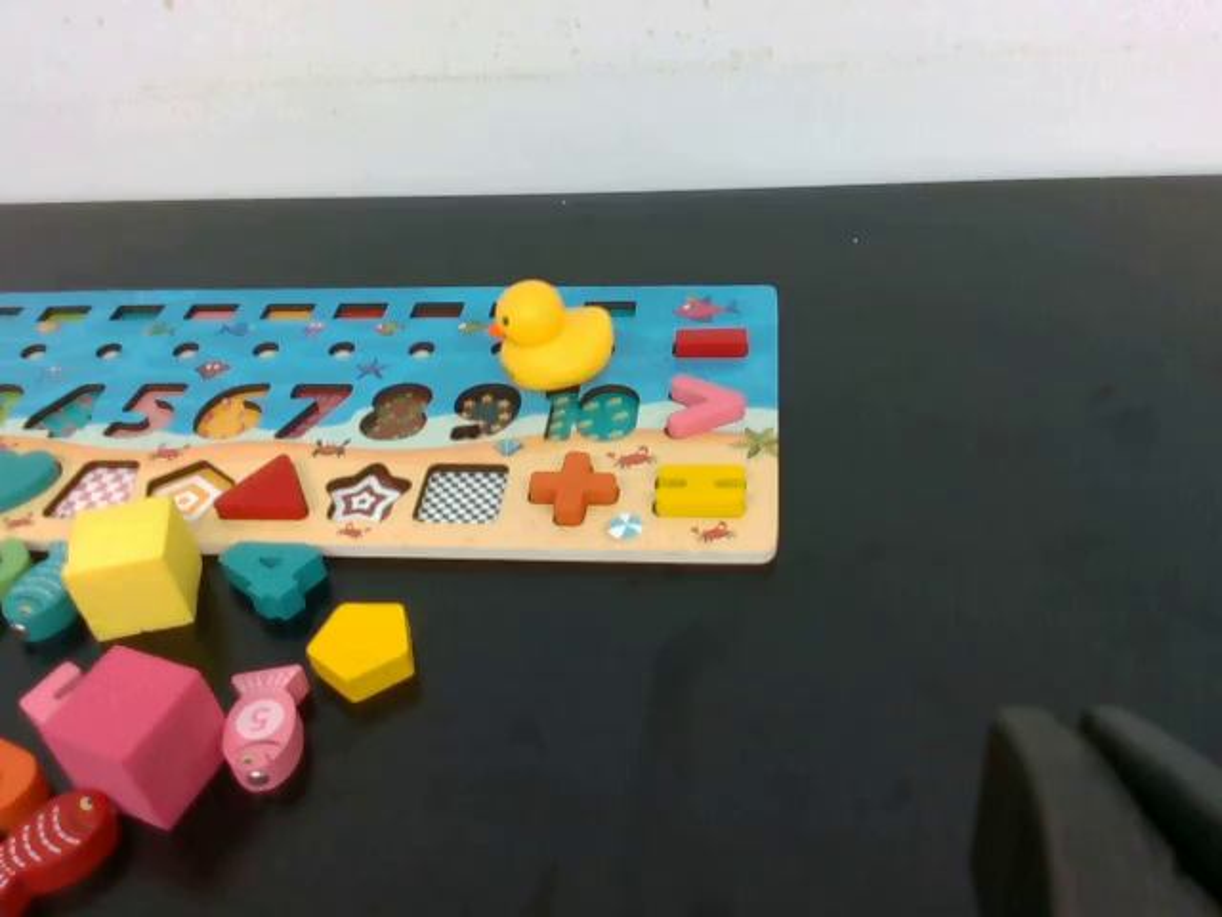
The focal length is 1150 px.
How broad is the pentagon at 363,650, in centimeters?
Somewhere near 3.0 cm.
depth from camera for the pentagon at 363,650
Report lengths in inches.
Somewhere near 13.6 in.
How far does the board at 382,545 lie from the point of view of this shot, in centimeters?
The depth is 39.4 cm.
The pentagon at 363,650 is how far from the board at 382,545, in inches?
It comes to 2.2 in.
